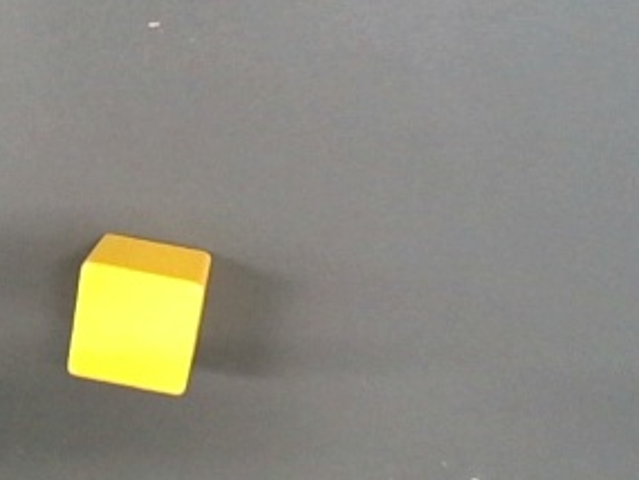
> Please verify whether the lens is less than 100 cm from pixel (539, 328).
yep
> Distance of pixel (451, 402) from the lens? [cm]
It's about 41.0 cm away.
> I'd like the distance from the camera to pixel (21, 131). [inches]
Roughly 14.5 in from the viewpoint.
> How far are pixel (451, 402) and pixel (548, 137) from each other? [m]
I'd say 0.125 m.
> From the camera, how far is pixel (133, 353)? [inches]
It's roughly 13.5 in from the lens.
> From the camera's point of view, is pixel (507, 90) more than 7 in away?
yep
